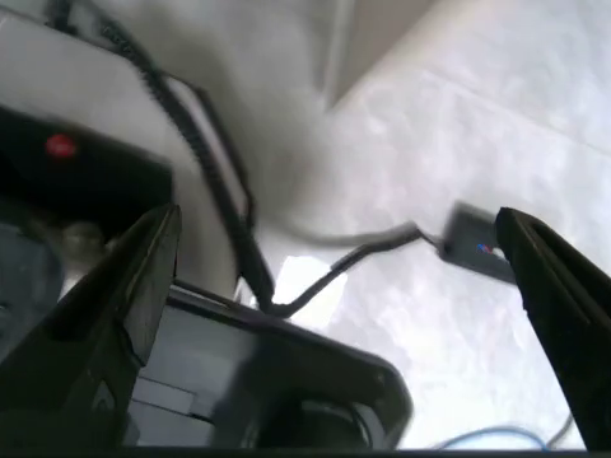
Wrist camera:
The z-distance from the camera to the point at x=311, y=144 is 728 millimeters.
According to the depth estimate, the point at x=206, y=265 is 519 millimeters from the camera.
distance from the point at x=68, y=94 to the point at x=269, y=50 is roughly 343 millimeters
